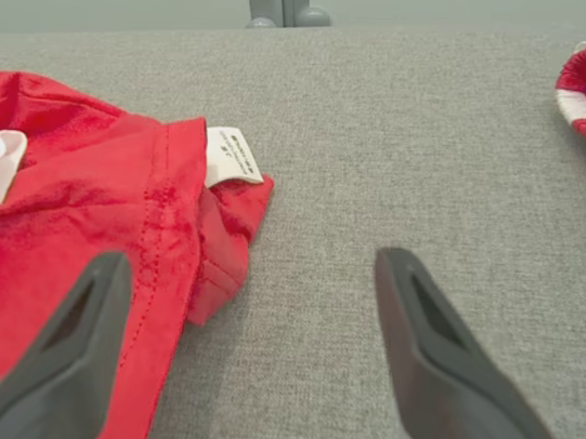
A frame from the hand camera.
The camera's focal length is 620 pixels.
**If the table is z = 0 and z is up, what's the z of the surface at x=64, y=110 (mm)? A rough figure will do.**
16 millimetres

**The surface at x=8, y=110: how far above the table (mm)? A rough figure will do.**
18 millimetres

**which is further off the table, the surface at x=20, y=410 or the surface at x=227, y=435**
the surface at x=20, y=410

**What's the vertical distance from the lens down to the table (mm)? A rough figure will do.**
157 millimetres

